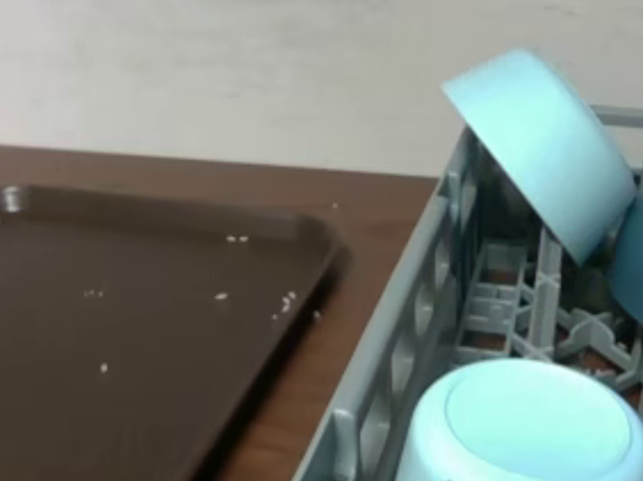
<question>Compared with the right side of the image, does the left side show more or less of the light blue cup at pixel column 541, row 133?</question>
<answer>Less</answer>
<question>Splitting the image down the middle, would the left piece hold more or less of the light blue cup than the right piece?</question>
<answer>Less</answer>
